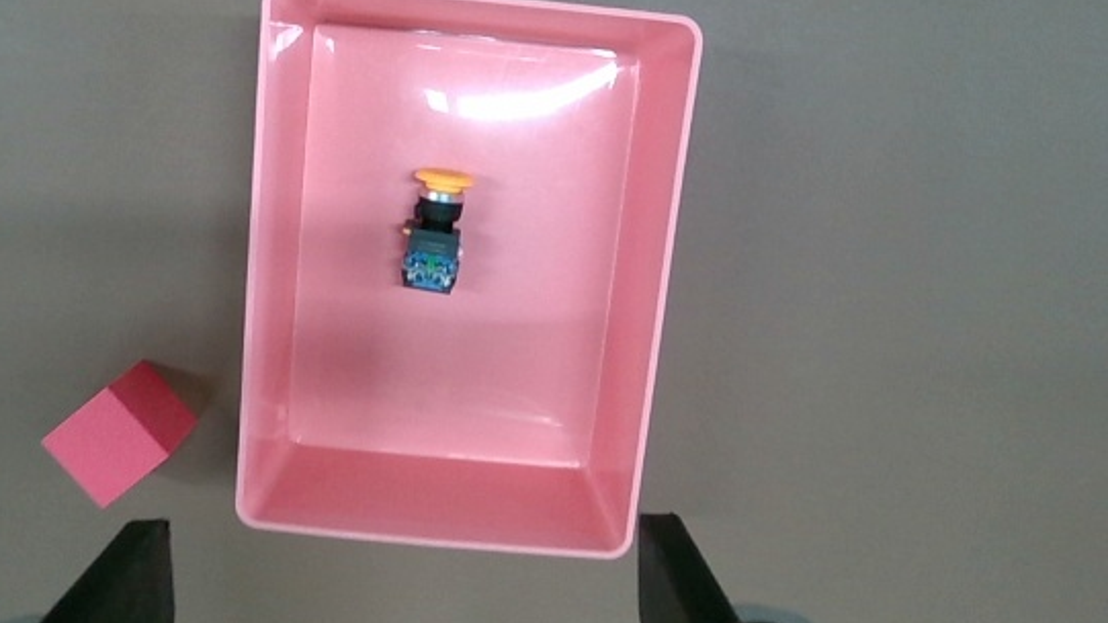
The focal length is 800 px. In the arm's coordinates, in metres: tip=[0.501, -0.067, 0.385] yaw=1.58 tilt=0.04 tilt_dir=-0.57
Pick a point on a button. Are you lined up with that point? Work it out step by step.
Button: pixel (437, 226)
Spot straight below the gripper: (446, 252)
Error right in the picture ≈ -0.006 m
Error up in the picture ≈ 0.016 m
Picture right, in the arm's axes = (cos(yaw), sin(yaw)) = (cos(1.58), sin(1.58)) = (-0.009, 1.000)
Picture up, in the arm's axes = (-sin(yaw), cos(yaw)) = (-1.000, -0.009)
Move = error right * picture right + error up * picture up = -0.006 * (-0.009, 1.000) + 0.016 * (-1.000, -0.009) = (-0.016, -0.006) m
Goal = tip + move = (0.501, -0.067) + (-0.016, -0.006) = (0.485, -0.073) m
Distance to move = sqrt((-0.016)^2 + (-0.006)^2) = 0.017 m
Lined up (within 0.02 m)? 0.017 < 0.02, so yes
